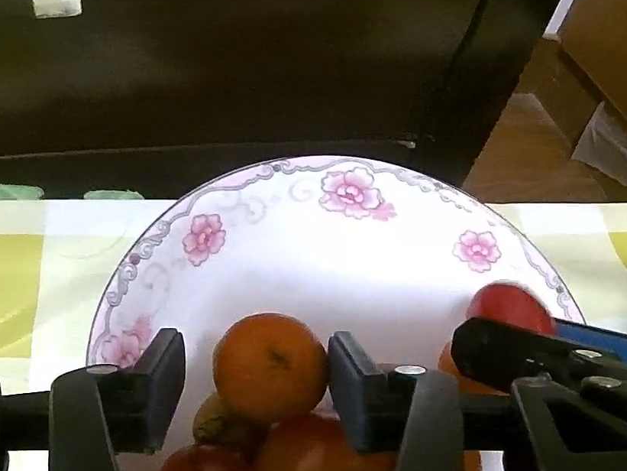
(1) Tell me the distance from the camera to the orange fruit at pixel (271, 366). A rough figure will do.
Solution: ~0.15 m
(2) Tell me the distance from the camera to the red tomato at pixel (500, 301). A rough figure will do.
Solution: ~0.17 m
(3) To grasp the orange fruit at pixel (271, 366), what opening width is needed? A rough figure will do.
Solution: ~0.03 m
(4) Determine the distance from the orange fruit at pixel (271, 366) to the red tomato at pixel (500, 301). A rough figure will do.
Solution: ~0.08 m
